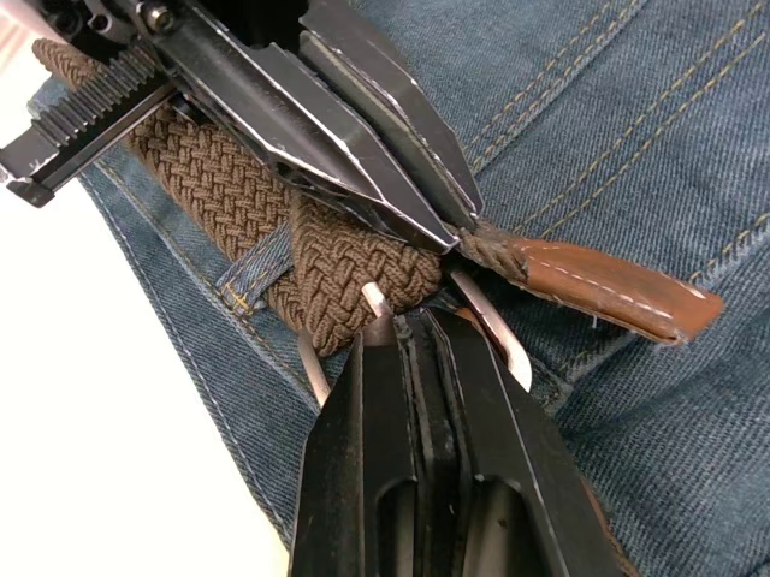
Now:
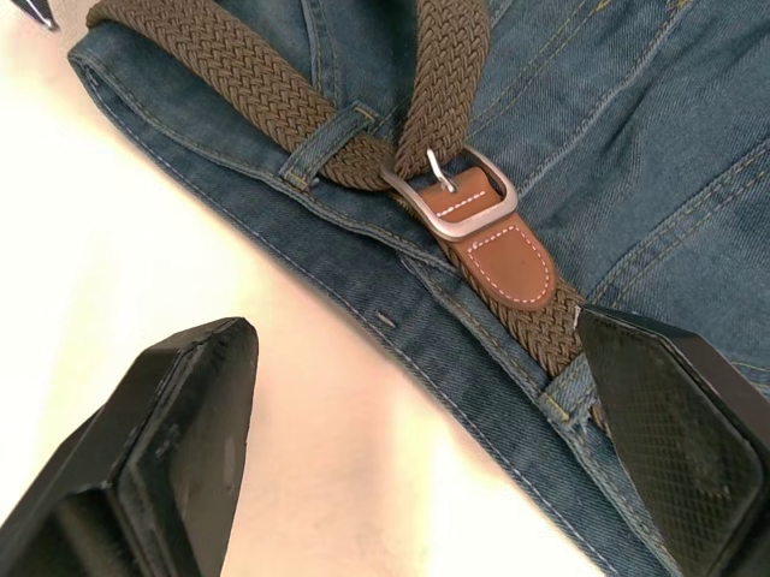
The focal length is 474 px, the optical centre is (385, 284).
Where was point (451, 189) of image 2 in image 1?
moved
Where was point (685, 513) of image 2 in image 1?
on the gripper
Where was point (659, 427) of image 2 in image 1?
on the gripper
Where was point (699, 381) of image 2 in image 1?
on the gripper
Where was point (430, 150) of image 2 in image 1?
moved
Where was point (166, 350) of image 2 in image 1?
on the gripper
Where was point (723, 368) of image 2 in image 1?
on the gripper
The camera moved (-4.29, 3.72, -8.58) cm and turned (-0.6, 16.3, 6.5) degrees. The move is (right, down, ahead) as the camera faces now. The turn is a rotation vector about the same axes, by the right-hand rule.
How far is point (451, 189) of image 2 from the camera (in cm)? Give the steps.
Same point in image 1: it moved, so can't triangulate
Depth by eye ≈ 12.3 cm
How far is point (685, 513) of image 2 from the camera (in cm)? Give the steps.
Same point in image 1: it moves with the camera, so can't triangulate
Depth by eye ≈ 6.6 cm
